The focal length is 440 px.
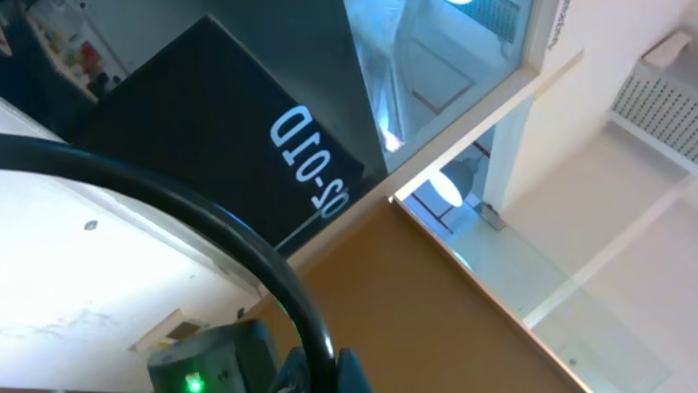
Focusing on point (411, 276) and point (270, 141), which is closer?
point (270, 141)

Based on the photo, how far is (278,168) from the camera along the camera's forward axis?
863 millimetres

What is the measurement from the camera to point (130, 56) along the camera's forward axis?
0.543 meters

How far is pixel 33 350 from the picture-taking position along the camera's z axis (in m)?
0.683

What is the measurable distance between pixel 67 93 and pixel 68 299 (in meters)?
0.331

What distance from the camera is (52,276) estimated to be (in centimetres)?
61.3

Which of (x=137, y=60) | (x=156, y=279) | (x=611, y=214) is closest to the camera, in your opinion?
(x=137, y=60)

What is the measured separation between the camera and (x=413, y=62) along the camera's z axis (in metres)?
0.909

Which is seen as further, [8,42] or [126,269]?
[126,269]

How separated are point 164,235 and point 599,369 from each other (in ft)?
5.466

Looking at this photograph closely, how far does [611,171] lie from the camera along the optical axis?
1.885 metres

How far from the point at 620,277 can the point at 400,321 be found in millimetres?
1259

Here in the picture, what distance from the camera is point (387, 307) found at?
1.016m

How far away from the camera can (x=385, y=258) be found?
107.0 centimetres

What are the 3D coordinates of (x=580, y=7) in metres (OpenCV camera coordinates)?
(0.480, -0.393, 0.952)

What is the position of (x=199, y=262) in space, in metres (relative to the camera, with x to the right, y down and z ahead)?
(-0.283, 0.125, 0.824)

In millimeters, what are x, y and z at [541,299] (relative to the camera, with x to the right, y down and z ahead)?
(772, 414, 1785)

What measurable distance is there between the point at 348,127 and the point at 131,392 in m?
0.782

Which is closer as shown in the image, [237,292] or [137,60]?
[137,60]

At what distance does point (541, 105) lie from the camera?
1.213m

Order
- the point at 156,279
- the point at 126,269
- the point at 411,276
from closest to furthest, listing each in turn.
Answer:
1. the point at 126,269
2. the point at 156,279
3. the point at 411,276

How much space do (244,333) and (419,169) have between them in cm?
89.2

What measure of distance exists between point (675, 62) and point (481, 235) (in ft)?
2.986
